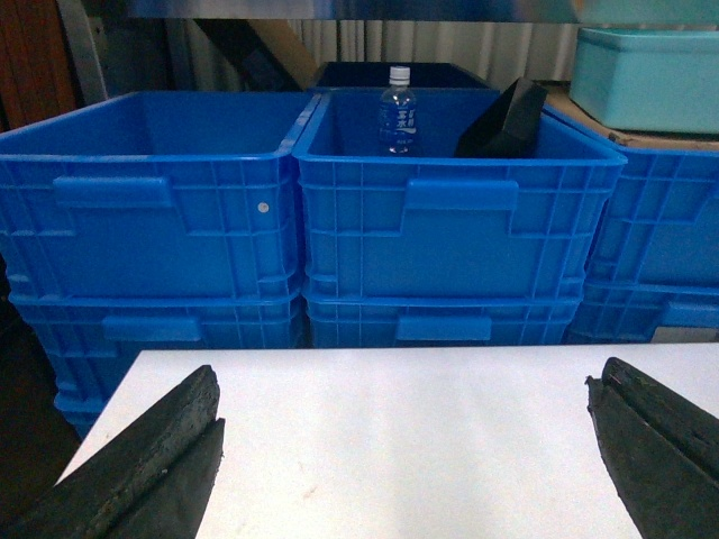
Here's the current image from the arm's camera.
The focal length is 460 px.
**Question:** Please identify which of the point at [470, 509] and the point at [162, 200] is nearest the camera.
**Answer:** The point at [470, 509].

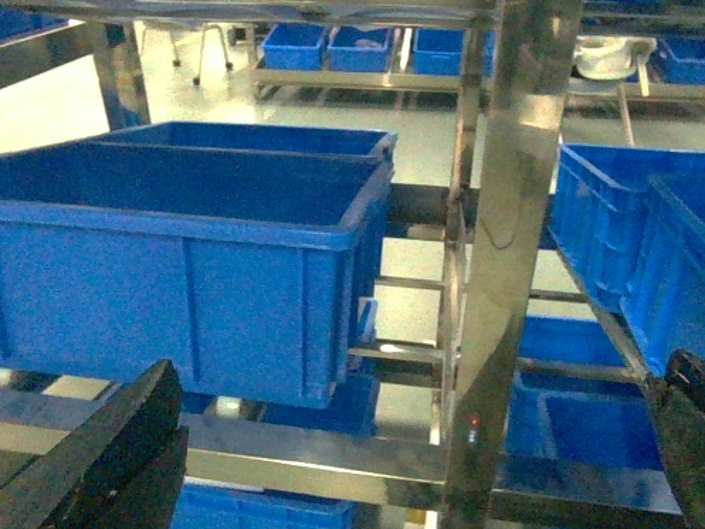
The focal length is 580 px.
**Question:** Please identify which of the point at [606, 210] and the point at [161, 251] is nearest the camera.
**Answer:** The point at [161, 251].

